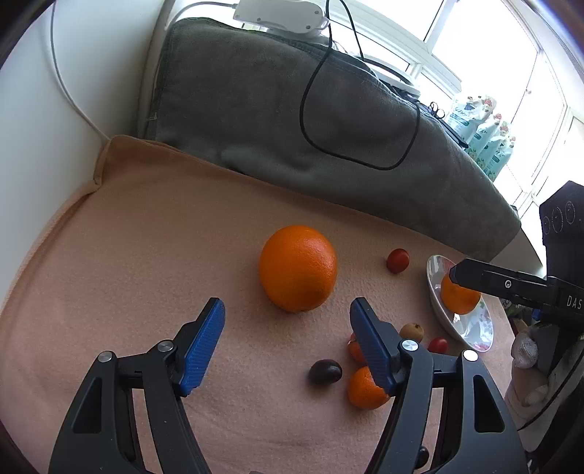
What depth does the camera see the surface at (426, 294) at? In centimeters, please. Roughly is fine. 27 centimeters
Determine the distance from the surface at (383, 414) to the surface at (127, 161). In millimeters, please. 362 millimeters
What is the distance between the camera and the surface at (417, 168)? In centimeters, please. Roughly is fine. 26 centimeters
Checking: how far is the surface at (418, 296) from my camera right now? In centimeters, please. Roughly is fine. 26 centimeters
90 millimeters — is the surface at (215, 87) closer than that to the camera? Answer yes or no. No
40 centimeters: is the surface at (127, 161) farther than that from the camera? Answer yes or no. No
